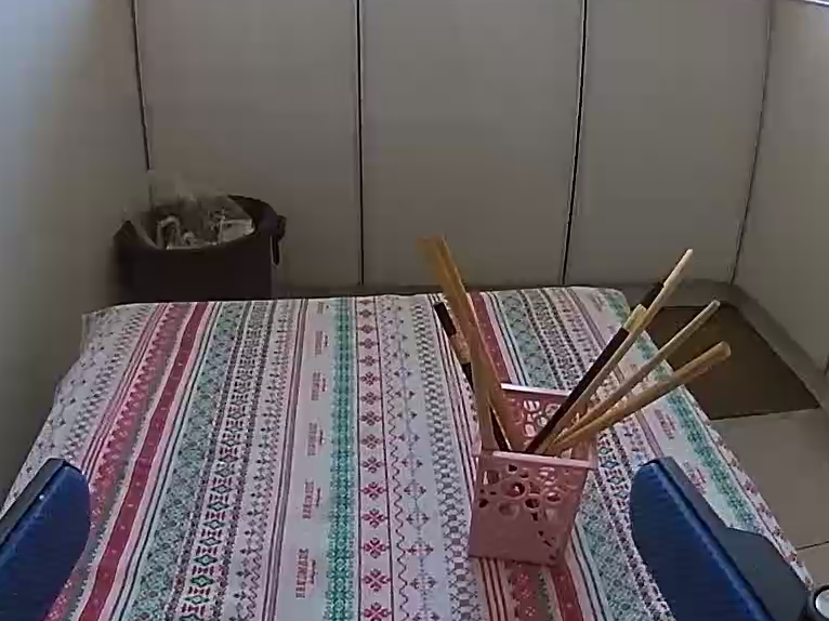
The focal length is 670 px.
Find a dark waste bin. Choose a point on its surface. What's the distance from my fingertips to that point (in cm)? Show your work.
Where the fingertips would meet: pixel (362, 457), depth ≈ 13.1 cm
Dark waste bin: pixel (240, 265), depth ≈ 99.5 cm
Ahead = object depth − fingertip depth = 99.5 − 13.1 = 86.4 cm
Right of the fingertips ≈ -18.4 cm
Down from the fingertips ≈ -6.1 cm
Total distance = √(ahead² + right² + down²) = √(86.4² + (-18.4)² + (-6.1)²) = 88.5 cm
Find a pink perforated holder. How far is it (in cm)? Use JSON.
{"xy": [523, 494], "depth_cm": 39.1}
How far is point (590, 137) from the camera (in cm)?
115.8
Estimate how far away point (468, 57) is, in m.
1.097
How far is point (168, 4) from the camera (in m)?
1.050
